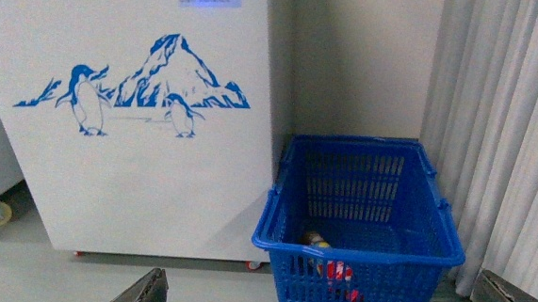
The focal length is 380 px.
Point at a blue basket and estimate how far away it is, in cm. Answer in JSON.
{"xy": [365, 192], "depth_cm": 99.0}
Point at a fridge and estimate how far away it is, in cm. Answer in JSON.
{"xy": [138, 84], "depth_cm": 66.9}
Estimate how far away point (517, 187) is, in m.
0.60
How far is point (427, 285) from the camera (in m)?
0.64
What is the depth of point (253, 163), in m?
0.75
